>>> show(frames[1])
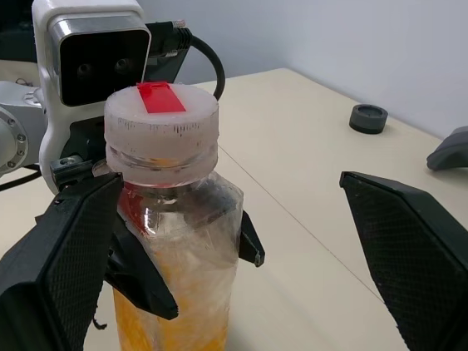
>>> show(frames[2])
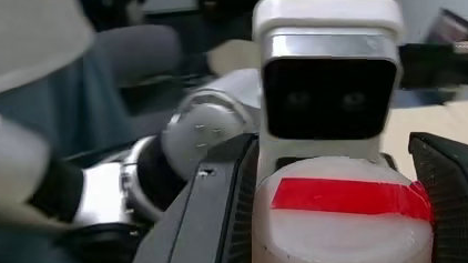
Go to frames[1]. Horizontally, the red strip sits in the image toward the left.
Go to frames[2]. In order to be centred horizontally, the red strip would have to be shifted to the left.
